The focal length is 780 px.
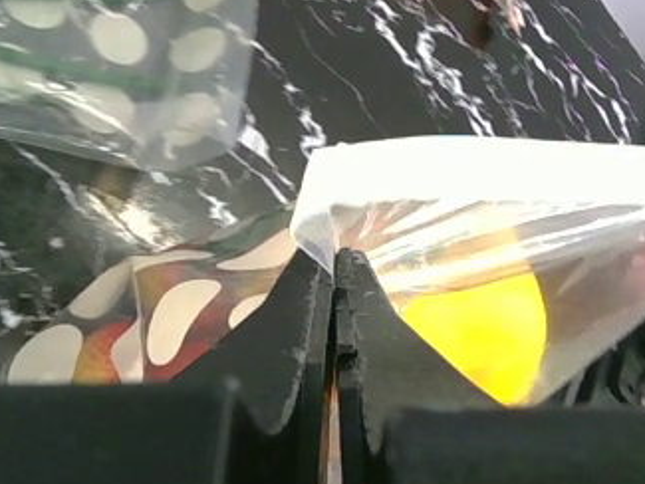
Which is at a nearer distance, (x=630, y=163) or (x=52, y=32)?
(x=630, y=163)

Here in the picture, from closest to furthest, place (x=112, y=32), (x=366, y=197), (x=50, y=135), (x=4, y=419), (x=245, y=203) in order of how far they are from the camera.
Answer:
(x=4, y=419) → (x=366, y=197) → (x=50, y=135) → (x=112, y=32) → (x=245, y=203)

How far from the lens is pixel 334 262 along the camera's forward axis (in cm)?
13.7

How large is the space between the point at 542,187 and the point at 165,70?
0.245 m

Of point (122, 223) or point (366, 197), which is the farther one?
point (122, 223)

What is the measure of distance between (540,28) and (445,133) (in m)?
0.181

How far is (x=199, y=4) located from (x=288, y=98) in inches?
2.86

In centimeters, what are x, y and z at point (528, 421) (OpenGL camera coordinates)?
(0.9, -0.8, -3.4)

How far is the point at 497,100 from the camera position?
1.839 feet

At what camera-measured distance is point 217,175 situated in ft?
1.290

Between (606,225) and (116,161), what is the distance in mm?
224

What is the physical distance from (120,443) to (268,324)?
0.231ft

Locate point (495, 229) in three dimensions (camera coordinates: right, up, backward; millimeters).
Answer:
(39, 3, -175)

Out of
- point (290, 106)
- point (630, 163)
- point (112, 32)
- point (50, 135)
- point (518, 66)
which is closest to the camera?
point (630, 163)

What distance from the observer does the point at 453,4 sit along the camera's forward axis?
555 mm

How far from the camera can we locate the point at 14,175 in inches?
12.96

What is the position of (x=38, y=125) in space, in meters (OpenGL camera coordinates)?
(-0.123, 0.051, -0.337)

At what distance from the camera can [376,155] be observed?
16.4 centimetres

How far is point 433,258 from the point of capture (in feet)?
0.555

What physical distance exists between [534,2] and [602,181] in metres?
0.489

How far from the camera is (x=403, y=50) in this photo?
1.662 feet

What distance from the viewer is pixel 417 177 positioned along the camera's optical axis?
0.162 metres

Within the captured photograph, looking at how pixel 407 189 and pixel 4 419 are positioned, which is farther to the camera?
pixel 407 189
